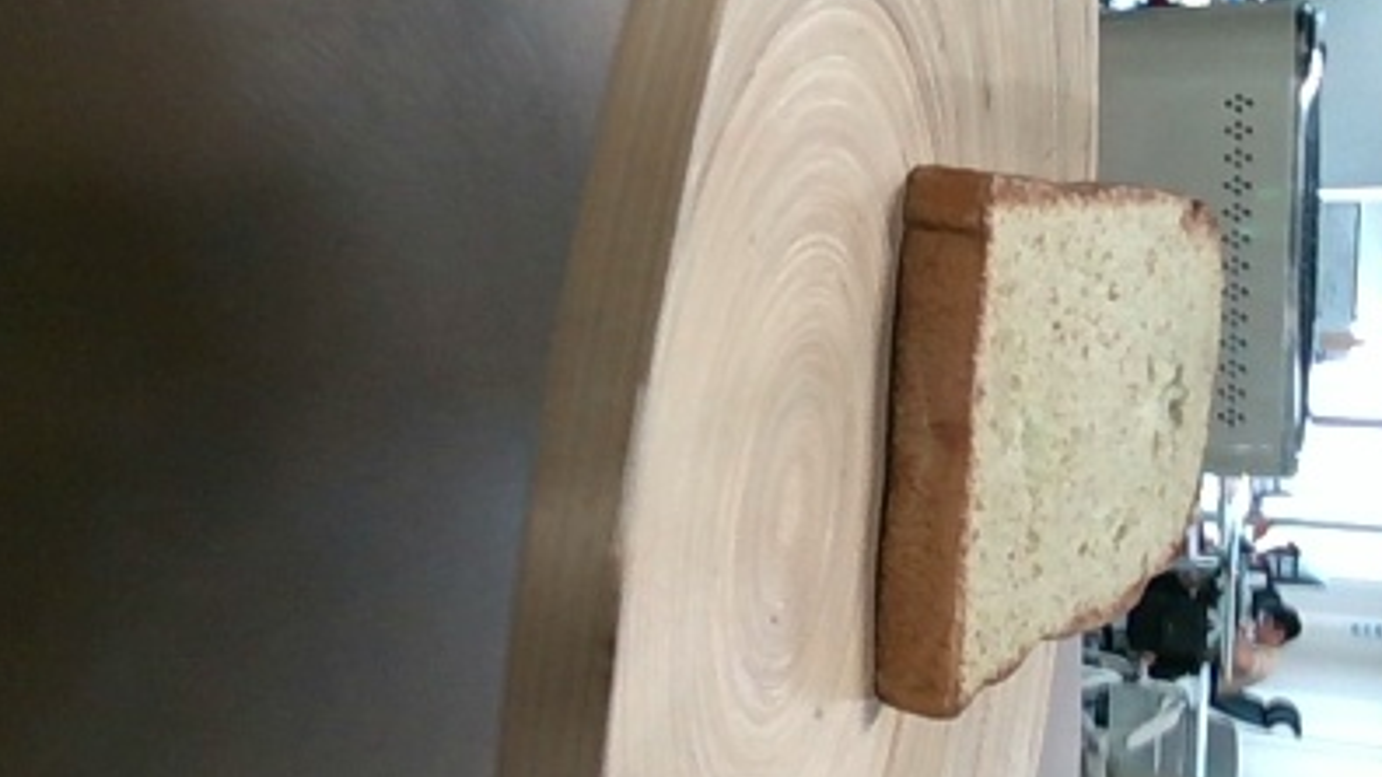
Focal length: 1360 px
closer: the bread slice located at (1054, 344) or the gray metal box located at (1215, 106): The bread slice.
